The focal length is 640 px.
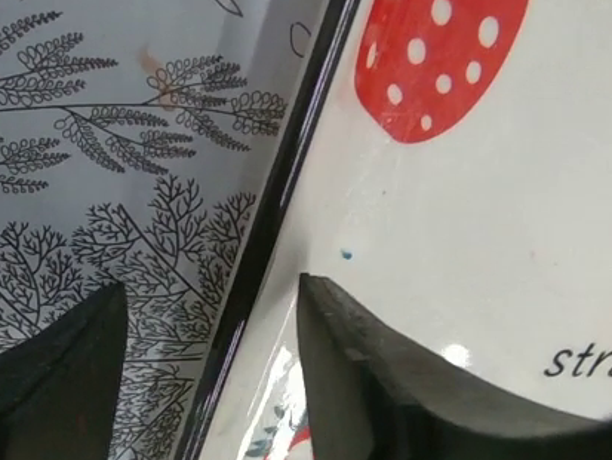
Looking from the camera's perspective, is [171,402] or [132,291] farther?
[171,402]

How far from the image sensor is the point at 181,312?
0.16m

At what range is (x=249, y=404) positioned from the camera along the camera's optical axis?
177 millimetres

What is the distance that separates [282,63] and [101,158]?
0.140 ft

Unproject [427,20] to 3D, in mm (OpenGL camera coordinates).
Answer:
(25, 45, -138)

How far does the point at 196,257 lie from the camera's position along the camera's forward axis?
0.15m

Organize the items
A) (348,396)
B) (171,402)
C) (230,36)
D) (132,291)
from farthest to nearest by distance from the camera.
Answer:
1. (171,402)
2. (132,291)
3. (230,36)
4. (348,396)

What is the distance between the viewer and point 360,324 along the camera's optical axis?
0.354 ft

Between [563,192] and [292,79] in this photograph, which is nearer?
[292,79]

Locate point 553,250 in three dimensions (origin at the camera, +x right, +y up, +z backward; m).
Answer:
(0.068, -0.005, -0.190)

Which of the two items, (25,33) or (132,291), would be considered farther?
(132,291)

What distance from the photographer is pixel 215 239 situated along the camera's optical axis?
0.15 metres

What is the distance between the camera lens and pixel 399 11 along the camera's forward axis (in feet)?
0.44

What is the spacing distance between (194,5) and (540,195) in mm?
105

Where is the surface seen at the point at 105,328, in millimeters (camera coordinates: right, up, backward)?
(-39, -19, -119)

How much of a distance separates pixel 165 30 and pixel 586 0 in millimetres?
96

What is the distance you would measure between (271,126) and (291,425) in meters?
0.09

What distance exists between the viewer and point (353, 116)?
143 millimetres

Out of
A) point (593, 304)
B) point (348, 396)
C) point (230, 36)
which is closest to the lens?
point (348, 396)

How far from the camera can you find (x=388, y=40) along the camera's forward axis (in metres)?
0.14

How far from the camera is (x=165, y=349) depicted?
160 millimetres

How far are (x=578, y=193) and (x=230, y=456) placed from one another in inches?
4.77

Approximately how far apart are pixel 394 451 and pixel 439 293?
0.11 metres
